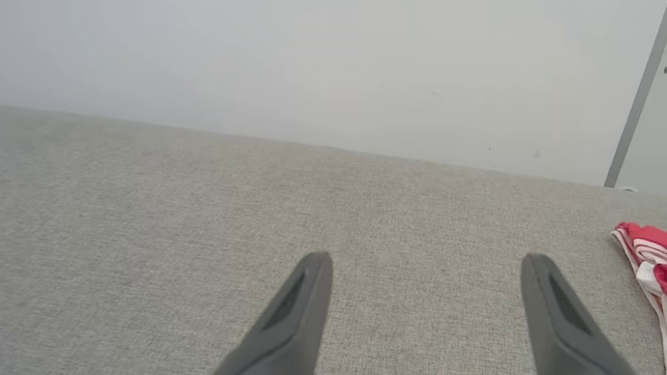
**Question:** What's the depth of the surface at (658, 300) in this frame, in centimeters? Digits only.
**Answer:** 26.6

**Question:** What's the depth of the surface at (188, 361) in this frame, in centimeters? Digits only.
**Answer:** 23.7

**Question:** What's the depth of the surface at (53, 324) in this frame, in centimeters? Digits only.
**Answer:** 26.0

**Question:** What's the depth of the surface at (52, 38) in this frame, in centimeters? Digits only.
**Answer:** 66.6

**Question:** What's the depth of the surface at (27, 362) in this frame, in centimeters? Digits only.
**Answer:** 24.2

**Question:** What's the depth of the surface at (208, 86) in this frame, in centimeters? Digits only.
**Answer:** 64.9

